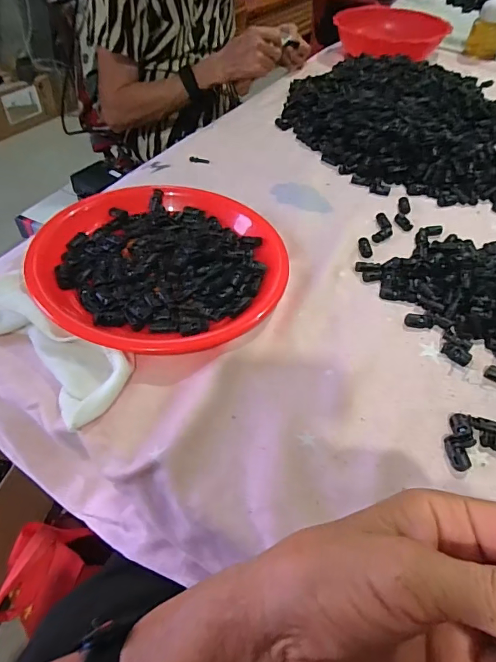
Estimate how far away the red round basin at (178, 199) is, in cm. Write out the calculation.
Edge pixels: (23, 265), (288, 277)
Actual span ≈ 28.5 cm
Span in the image = √((288 - 23)² + (277 - 265)²) = 265 px
Focal length ≈ 440 px
Depth = focal length × actual span / span in the image = 440 × 28.5 / 265 = 47.3 cm
